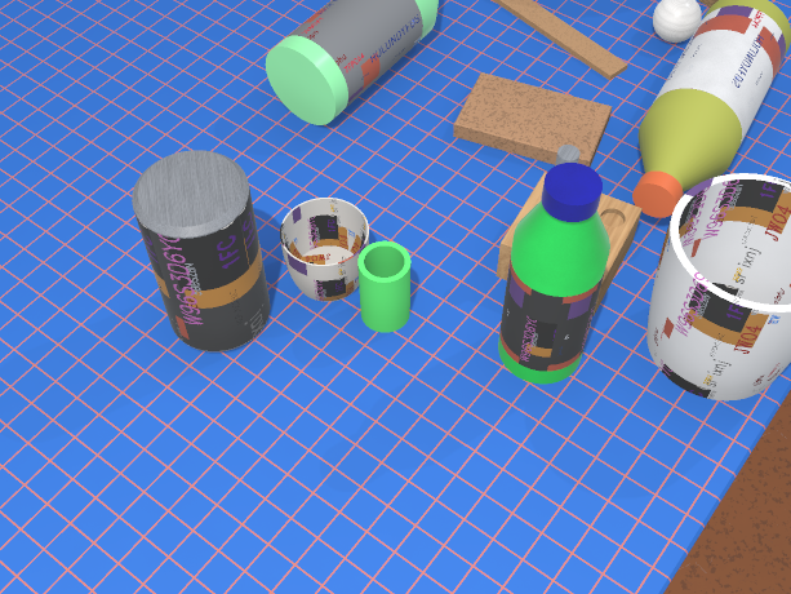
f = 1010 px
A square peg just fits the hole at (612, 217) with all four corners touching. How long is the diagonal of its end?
About 1.6 cm.

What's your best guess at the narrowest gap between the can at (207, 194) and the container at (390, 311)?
About 5.9 cm.

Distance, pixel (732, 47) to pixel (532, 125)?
About 14.8 cm.

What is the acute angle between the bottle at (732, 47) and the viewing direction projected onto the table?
About 29°.

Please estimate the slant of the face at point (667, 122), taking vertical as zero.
About 50°.

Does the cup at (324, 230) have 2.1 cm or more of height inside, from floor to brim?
Yep.

